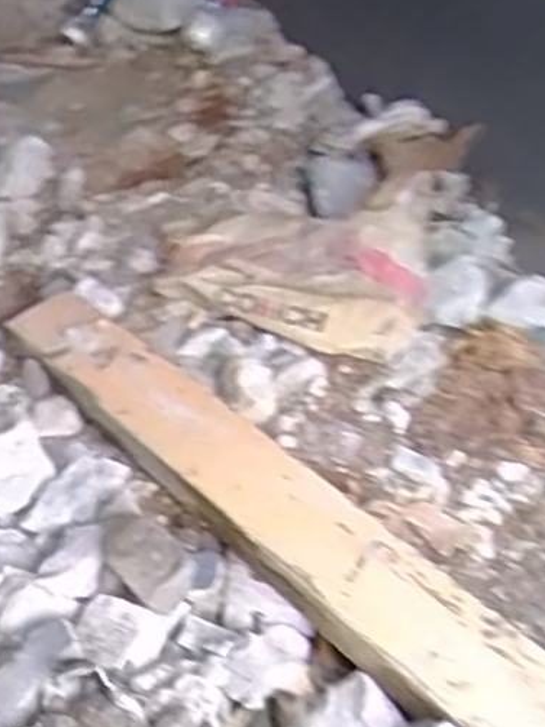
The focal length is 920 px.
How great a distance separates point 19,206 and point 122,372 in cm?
65.5

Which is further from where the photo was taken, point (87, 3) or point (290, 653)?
point (87, 3)

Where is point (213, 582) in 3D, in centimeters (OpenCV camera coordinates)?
(-6.4, 24.0, 98.7)

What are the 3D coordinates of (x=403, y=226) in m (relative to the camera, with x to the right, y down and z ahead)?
(0.201, -0.206, 1.460)

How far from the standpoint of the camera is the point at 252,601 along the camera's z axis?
3.214ft

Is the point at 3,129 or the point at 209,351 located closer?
the point at 209,351

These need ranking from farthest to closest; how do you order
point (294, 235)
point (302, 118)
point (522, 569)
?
point (302, 118) → point (294, 235) → point (522, 569)

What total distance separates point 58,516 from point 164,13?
1459 millimetres

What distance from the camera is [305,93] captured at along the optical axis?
1997 millimetres

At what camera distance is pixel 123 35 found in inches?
86.40

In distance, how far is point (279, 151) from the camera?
1814 mm

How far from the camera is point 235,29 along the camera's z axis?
220.3 cm

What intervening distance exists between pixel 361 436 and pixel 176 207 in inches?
25.00

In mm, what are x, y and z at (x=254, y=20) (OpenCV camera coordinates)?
(-41, -745, 2147)

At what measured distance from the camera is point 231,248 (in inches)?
59.45

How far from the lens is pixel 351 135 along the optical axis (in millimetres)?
1762

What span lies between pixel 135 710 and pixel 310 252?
818mm

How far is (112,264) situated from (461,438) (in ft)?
2.188

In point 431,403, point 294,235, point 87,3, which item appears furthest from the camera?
point 87,3

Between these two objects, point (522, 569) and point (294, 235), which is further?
point (294, 235)

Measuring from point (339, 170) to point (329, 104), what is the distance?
333 millimetres

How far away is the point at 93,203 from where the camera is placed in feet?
5.574

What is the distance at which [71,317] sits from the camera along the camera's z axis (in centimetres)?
130.7
